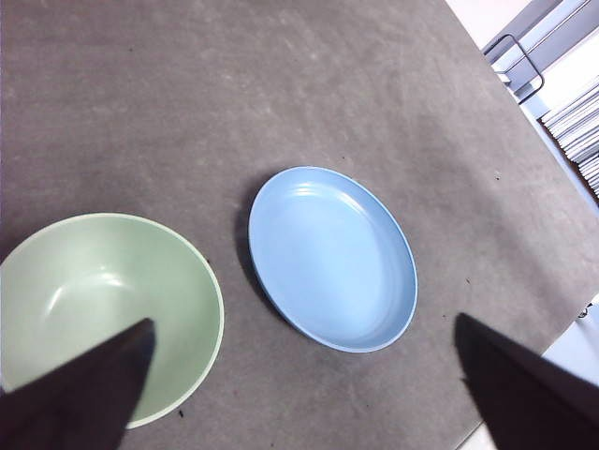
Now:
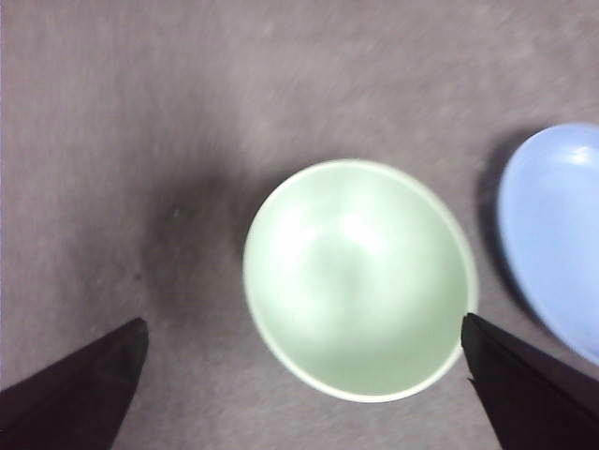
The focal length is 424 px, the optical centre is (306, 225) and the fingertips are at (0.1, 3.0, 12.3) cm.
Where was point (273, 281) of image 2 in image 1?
[27, 342]
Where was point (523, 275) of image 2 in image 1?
[270, 293]
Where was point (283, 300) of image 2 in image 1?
[40, 359]
